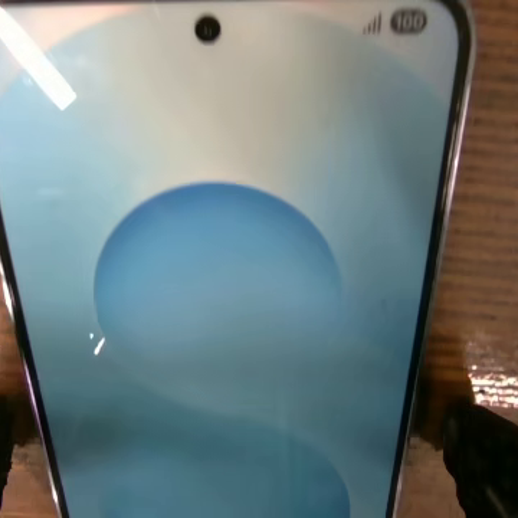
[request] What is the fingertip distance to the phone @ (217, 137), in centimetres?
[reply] 5.8 cm.
